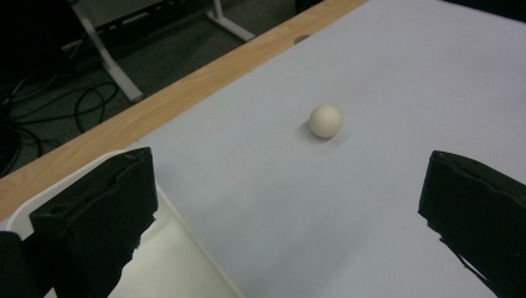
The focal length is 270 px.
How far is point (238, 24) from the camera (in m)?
1.84
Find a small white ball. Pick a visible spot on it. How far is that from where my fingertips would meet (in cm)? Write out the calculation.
Where the fingertips would meet: at (285, 167), depth ≈ 11.4 cm
Small white ball: at (325, 121), depth ≈ 31.4 cm
Ahead = object depth - fingertip depth = 31.4 - 11.4 = 20.0 cm
Right of the fingertips ≈ 6.3 cm
Down from the fingertips ≈ -4.1 cm
Total distance = √(ahead² + right² + down²) = √(20.0² + 6.3² + (-4.1)²) = 21.4 cm
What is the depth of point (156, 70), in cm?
158.3
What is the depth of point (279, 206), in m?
0.29
